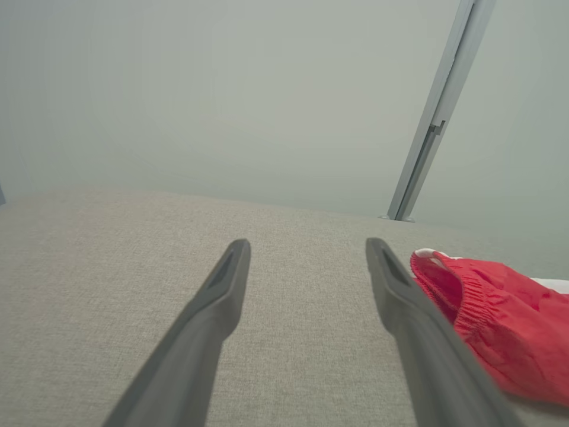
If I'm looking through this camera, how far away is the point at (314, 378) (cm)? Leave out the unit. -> 19.8
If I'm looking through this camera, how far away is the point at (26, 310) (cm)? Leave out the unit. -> 22.7
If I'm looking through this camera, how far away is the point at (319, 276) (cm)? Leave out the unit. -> 29.0
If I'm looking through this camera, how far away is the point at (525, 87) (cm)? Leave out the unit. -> 60.4
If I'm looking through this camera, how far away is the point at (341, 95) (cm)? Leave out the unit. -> 60.8
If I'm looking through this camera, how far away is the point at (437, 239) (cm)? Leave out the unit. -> 40.1
